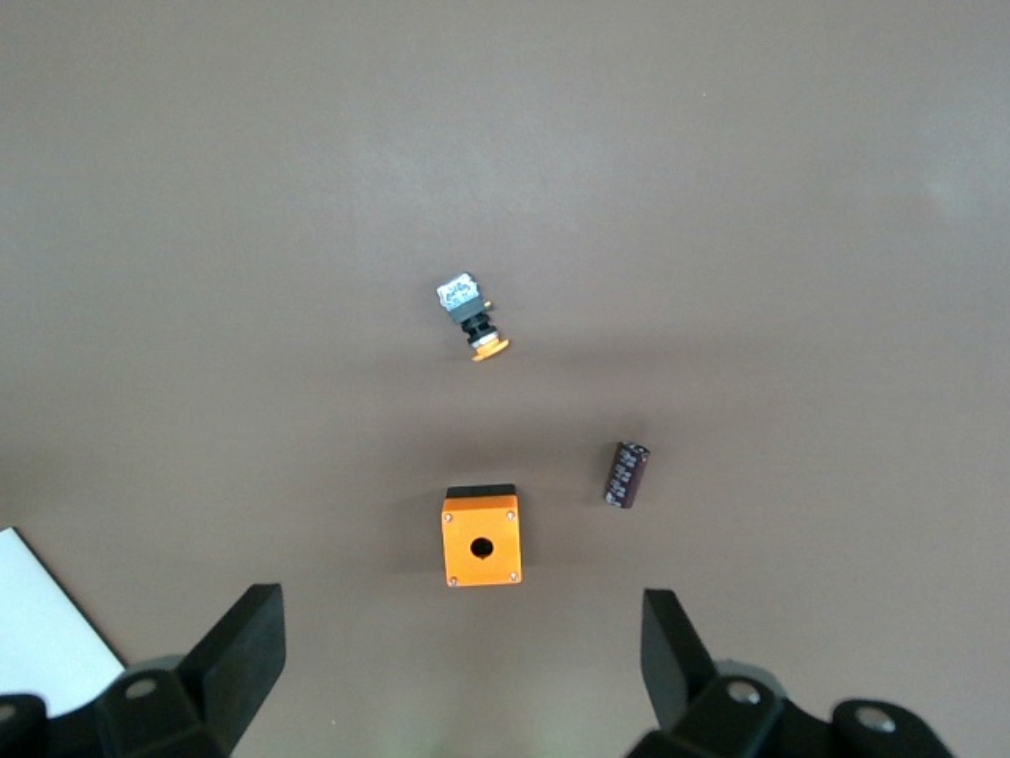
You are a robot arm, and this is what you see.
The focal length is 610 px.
check: width of the orange box at (x=478, y=514) < 0.1m? (Y/N)
Y
How much distance separates the camera from the orange box at (x=478, y=514) in m? No need to be exact.
0.57m
